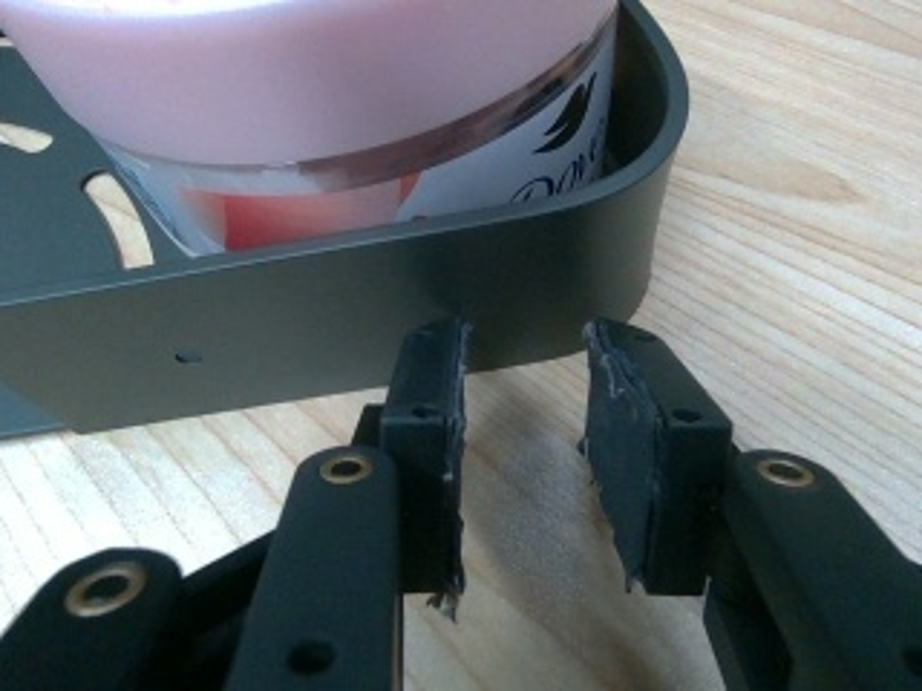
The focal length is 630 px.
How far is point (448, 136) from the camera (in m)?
0.080
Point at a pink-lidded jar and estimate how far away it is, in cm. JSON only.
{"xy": [295, 119], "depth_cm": 7.2}
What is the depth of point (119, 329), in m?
0.097
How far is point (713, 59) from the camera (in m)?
0.162
